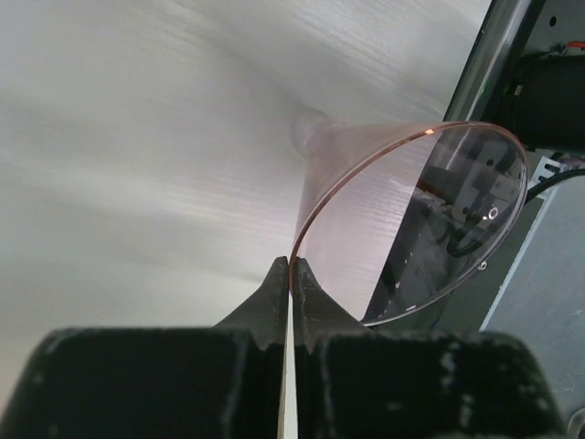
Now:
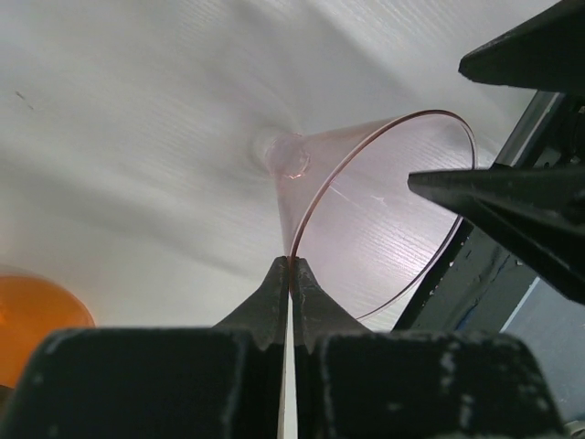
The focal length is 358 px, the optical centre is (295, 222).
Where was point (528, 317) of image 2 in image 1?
[508, 317]
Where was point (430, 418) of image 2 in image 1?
on the gripper
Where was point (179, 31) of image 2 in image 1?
out of view
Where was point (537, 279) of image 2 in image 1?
[509, 277]
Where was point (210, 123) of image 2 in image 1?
[48, 204]
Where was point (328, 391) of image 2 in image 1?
on the gripper
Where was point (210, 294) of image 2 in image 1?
hidden
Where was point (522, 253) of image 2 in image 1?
moved
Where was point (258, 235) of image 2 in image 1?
[148, 305]
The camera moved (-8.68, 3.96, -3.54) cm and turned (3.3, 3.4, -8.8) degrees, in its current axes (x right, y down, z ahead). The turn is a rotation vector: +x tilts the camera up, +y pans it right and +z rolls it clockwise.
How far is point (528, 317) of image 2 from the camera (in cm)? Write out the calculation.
Same point in image 1: (508, 317)
Lens distortion: small
With the camera's turn undone = (508, 317) rotated by (-3.3, -3.4, 8.8) degrees = (466, 366)
Parallax in x = 466 - 528 = -62 px
Pixels from centre = 466 - 295 = 171 px
Depth = (focal length * move right - pixels from centre * move ahead) / parallax = (358 * (-8.68) - 171 * (-3.54)) / (-62) = (-3107.44 - (-605.34)) / (-62) = -2502.1 / (-62) = 40.4 cm
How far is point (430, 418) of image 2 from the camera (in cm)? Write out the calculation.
Same point in image 1: it moves with the camera, so can't triangulate
Estimated depth ≈ 3.0 cm
